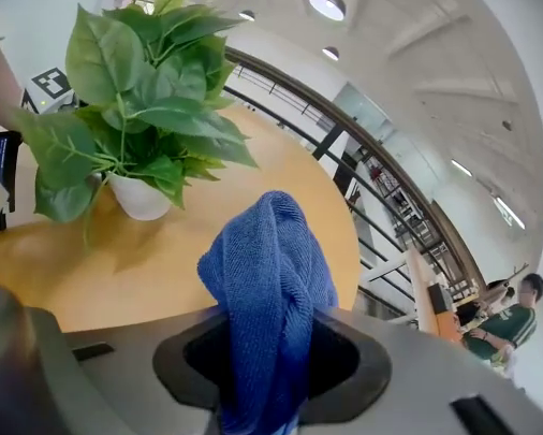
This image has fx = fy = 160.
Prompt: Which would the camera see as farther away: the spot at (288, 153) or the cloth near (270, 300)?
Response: the spot at (288, 153)

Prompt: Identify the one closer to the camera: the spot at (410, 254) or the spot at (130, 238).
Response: the spot at (130, 238)

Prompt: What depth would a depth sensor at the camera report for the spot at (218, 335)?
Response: 3 in

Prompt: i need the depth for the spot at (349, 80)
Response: 134 in

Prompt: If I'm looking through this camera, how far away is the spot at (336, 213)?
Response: 21 in

